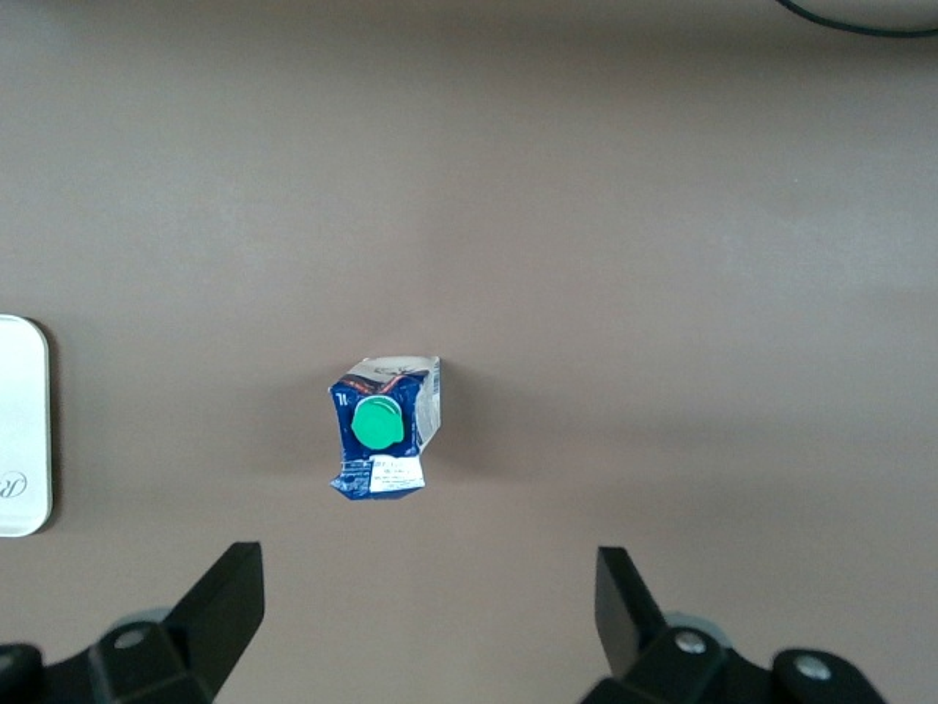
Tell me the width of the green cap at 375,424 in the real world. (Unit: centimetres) Approx. 3.2 cm
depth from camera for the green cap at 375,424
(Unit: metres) Approx. 0.362 m
